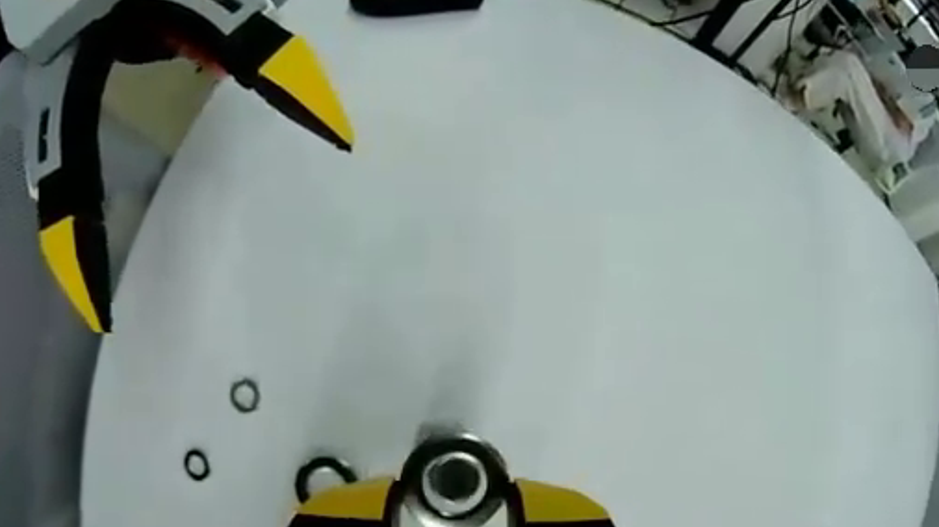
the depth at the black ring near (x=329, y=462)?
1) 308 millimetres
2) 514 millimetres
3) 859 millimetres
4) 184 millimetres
4
